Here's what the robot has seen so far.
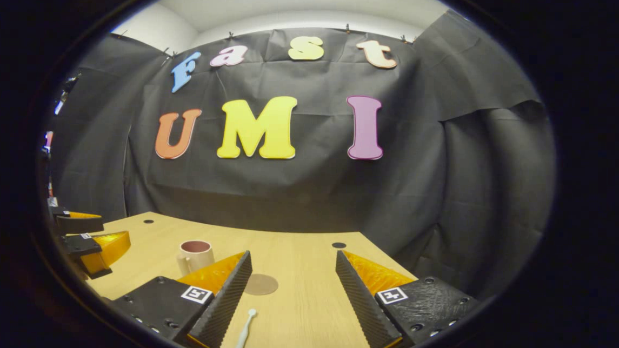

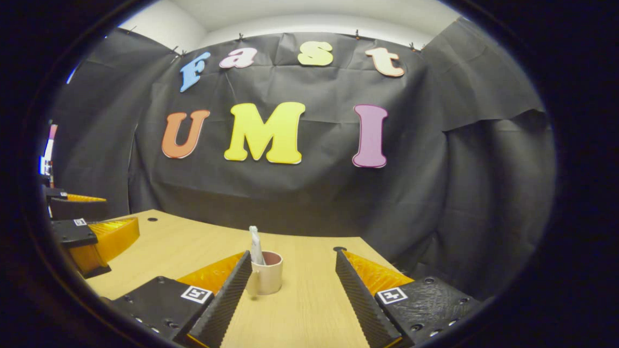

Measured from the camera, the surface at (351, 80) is 73.6 cm away.
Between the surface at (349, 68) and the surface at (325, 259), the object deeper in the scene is the surface at (349, 68).
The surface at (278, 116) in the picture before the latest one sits 71.0 cm from the camera.
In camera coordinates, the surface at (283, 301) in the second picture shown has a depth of 28.3 cm.
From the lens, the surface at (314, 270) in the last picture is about 44.2 cm away.
